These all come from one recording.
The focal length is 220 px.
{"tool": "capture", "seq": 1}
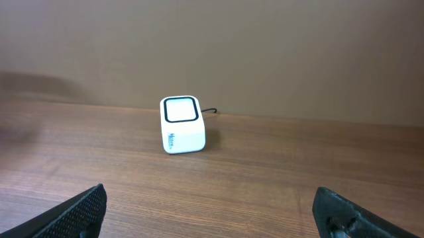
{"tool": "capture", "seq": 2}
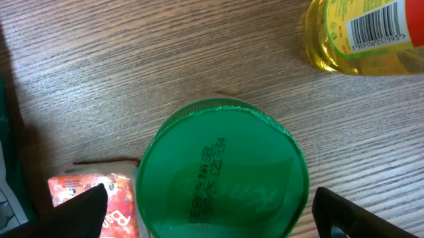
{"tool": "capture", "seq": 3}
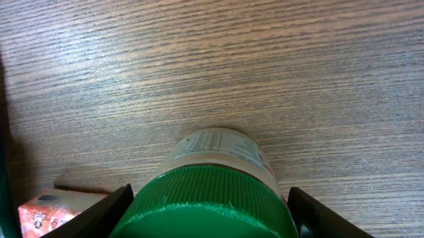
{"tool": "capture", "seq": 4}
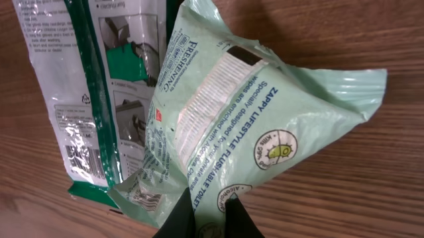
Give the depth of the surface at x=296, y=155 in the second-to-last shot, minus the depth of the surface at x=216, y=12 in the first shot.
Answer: -39.3cm
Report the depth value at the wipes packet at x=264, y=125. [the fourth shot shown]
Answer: 6.9cm
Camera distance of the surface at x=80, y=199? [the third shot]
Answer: 14.4cm
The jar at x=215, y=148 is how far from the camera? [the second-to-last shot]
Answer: 9.7cm
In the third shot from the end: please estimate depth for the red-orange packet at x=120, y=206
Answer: 14.0cm
